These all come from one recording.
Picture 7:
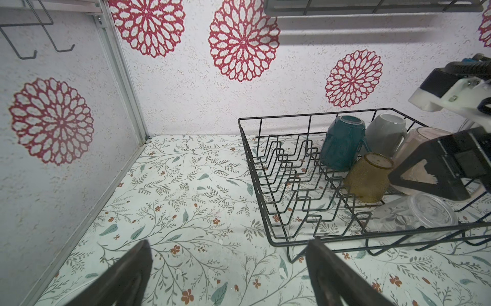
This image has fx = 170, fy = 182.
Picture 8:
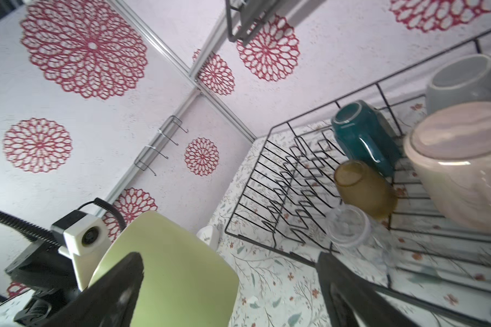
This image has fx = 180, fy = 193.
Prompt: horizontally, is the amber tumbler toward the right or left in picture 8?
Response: right

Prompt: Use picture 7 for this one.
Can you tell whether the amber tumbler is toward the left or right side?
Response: right

